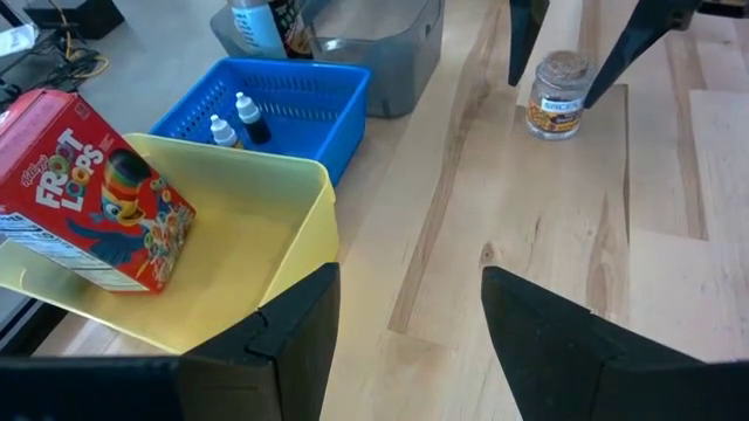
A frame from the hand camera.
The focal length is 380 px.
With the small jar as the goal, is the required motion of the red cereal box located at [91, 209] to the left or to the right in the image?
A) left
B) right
B) right
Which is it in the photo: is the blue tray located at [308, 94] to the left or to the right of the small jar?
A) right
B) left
B) left
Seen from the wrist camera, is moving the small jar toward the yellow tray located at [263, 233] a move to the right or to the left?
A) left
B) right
A) left
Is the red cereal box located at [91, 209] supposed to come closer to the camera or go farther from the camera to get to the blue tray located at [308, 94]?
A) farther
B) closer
A) farther
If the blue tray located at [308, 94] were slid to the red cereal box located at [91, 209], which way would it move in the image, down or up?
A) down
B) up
A) down
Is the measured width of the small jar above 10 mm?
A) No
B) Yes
B) Yes
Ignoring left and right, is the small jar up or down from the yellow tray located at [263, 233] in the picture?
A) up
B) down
A) up
